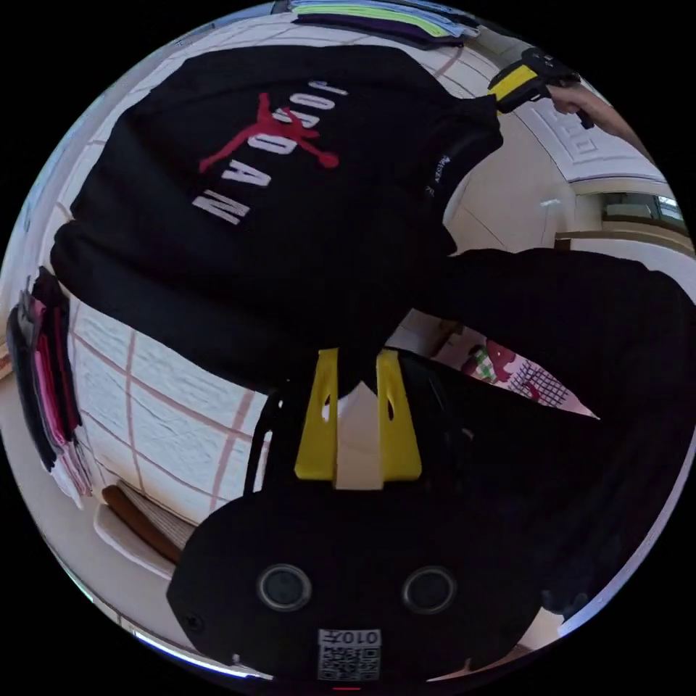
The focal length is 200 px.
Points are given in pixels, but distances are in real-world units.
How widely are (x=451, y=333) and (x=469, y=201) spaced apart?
2.078 ft

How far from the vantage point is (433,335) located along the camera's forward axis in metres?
0.88

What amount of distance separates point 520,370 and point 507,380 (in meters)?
0.07

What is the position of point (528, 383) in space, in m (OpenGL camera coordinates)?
(0.686, -0.109, -0.592)

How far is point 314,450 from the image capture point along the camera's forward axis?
0.07m

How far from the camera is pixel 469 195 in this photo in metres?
0.66

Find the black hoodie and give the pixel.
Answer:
(289, 238)

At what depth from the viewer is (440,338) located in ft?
2.78

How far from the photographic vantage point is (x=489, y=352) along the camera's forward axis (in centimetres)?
50.8

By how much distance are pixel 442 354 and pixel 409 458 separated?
2.654 feet

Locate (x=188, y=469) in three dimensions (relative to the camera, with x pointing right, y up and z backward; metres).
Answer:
(-0.258, -0.184, -0.230)

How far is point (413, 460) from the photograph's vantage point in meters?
0.06

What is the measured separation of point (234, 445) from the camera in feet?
0.75

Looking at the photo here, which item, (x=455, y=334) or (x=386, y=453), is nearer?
(x=386, y=453)

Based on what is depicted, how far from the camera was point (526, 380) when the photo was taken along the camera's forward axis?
1.924ft

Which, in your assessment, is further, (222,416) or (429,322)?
(429,322)

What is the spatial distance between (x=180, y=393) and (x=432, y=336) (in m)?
0.91
